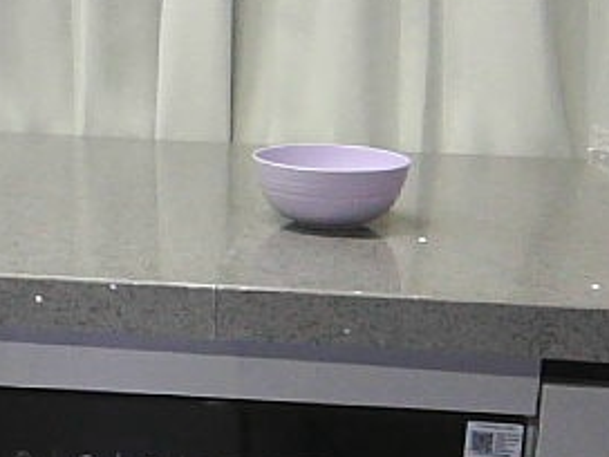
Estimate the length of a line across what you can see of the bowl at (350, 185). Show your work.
True size ≈ 11.2 cm
Opposite edges: (263, 185), (401, 185)
Size in pixels = 401 − 263 = 138 px
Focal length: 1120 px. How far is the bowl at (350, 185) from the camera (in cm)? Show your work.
Distance from the camera = focal length × true size / size in pixels = 1120 × 11.2 / 138 = 90.9 cm
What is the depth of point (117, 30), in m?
1.359
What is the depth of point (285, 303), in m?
0.759
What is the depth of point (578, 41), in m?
1.343
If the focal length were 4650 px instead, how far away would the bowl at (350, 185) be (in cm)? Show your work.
Distance from the camera = focal length × true size / size in pixels = 4650 × 11.2 / 138 = 377.4 cm
